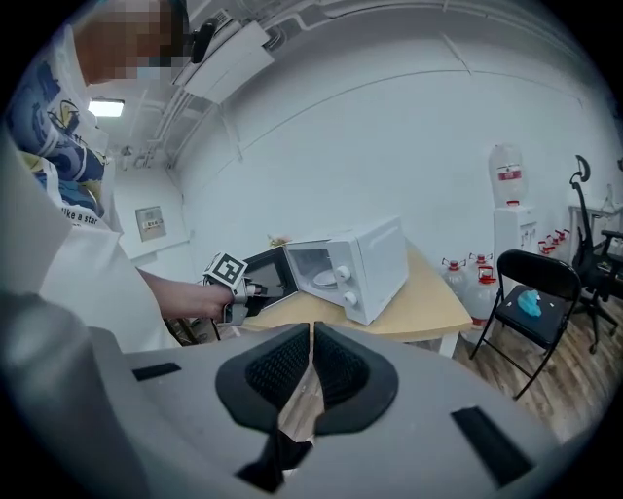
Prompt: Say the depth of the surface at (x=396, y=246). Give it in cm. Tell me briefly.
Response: 43.8 cm from the camera.

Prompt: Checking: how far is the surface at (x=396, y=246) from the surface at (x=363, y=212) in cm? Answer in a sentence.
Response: The distance is about 78.3 cm.

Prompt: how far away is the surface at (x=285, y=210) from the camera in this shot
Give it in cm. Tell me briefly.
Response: Close to 142.4 cm.

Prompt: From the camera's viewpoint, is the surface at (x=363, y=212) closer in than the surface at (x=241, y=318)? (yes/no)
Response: no

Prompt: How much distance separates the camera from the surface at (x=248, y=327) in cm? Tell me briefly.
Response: Depth: 55.8 cm.

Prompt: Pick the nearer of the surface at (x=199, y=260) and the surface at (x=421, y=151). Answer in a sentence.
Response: That's the surface at (x=421, y=151).

